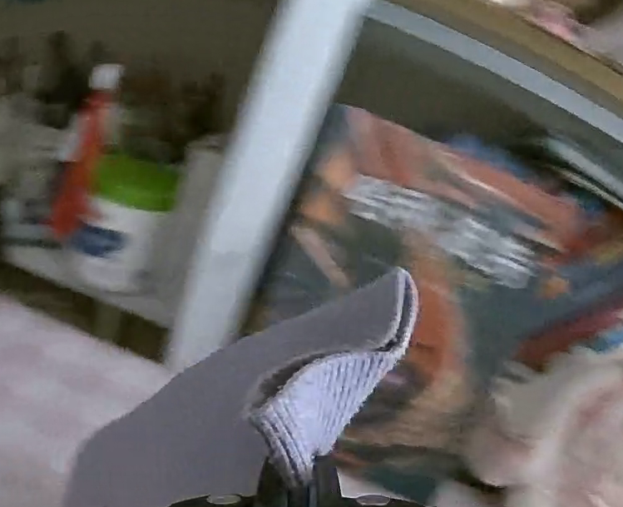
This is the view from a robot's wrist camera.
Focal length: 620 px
What distance separates the spot at (351, 150) from the camera? [mm] No need to be exact. Just the number. 403
What distance separates the spot at (36, 179) from the camera? [mm] No need to be exact. Just the number. 554
What distance separates the spot at (542, 251) from the camera? [mm] No need to be exact. Just the number. 383
What distance separates the spot at (59, 360) from the camera? [mm] No need to be exact. Just the number. 408
What distance separates the spot at (21, 266) from the camera? [mm] No need to be exact. Just the number. 503
What distance separates the spot at (371, 434) from the camera? [mm] No need to be exact. Just the number. 403
